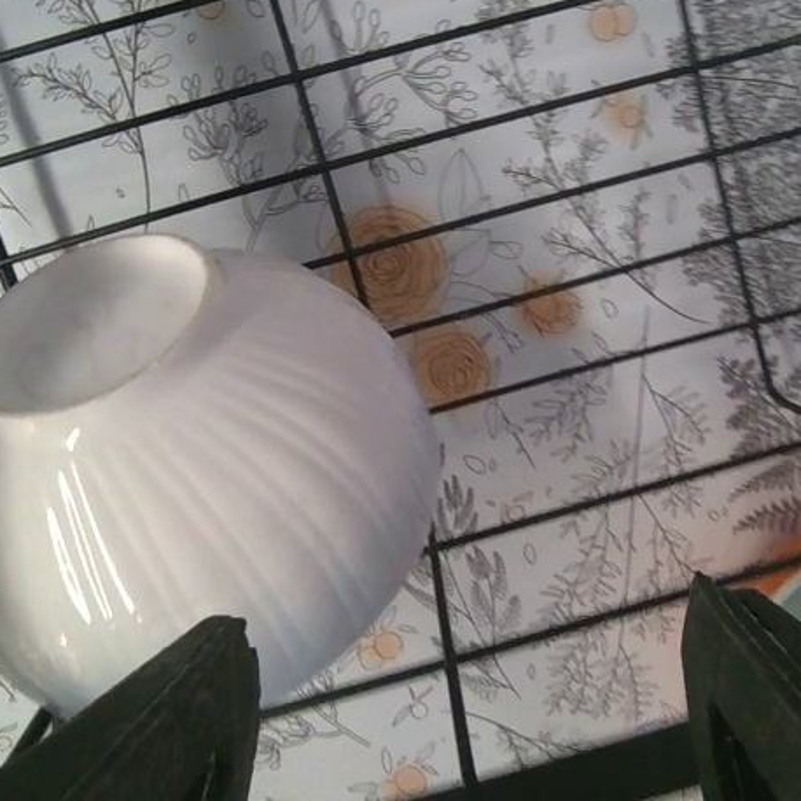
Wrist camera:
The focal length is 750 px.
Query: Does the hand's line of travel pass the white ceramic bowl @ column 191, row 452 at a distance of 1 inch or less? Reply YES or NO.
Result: NO
